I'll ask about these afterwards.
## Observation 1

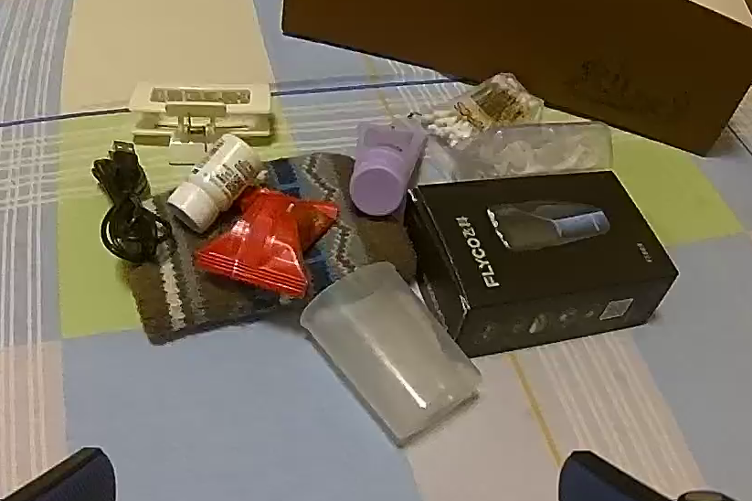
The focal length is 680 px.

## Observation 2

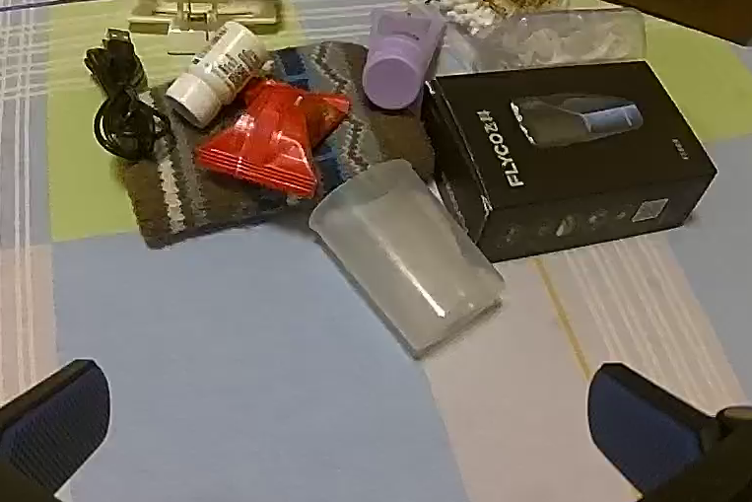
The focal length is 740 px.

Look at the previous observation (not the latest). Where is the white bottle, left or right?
Left.
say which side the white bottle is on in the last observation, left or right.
Left.
